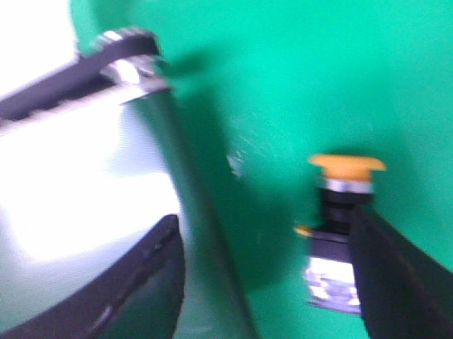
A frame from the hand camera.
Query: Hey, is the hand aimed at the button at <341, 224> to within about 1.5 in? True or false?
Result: False
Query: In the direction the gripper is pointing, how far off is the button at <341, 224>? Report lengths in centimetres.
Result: 8.1 cm
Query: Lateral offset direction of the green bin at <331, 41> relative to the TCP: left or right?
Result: Right
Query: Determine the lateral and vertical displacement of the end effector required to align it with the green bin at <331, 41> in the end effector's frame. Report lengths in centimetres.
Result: Right: 3.6 cm / up: 3.6 cm
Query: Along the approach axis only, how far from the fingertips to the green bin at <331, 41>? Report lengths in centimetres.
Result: 14.5 cm
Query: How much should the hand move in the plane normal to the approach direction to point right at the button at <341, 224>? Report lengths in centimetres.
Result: Right: 3.7 cm / down: 4.7 cm
